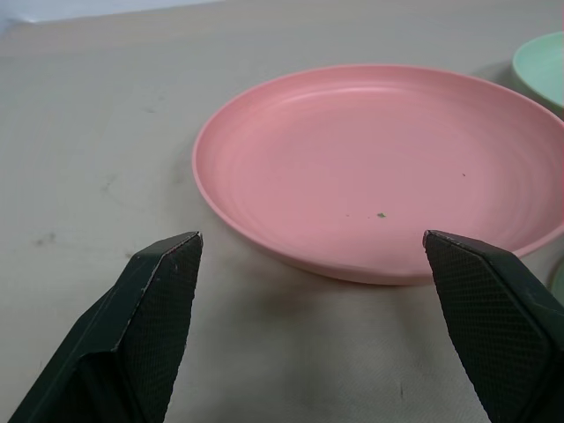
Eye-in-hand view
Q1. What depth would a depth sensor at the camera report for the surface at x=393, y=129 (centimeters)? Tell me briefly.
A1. 22.4 cm, roughly.

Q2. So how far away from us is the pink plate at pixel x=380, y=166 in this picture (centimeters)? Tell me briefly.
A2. Approximately 19.9 cm.

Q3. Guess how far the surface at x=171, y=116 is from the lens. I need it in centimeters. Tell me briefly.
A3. 26.7 cm from the camera.

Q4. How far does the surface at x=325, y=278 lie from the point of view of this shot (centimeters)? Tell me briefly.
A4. Looks like 15.0 cm.

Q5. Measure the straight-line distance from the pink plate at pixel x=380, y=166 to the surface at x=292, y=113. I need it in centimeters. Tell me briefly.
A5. Straight line: 8.1 cm.

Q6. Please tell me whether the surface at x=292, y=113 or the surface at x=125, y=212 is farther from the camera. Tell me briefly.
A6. the surface at x=292, y=113

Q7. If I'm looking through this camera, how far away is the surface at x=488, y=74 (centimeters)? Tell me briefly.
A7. Estimated at 27.9 cm.

